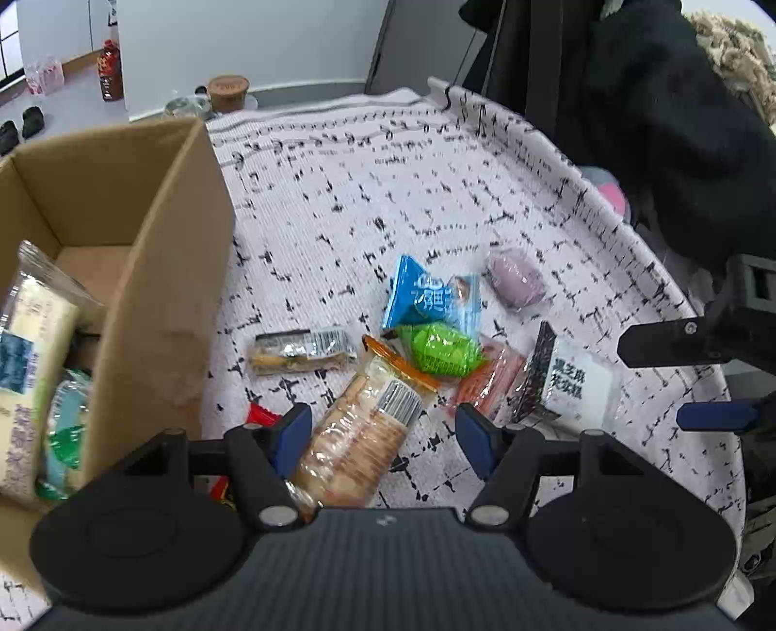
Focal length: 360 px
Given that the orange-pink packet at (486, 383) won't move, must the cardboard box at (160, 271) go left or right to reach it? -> Right
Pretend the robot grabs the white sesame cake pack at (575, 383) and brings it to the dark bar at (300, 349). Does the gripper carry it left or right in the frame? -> Left
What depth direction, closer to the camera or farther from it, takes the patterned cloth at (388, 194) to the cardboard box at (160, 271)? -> Closer
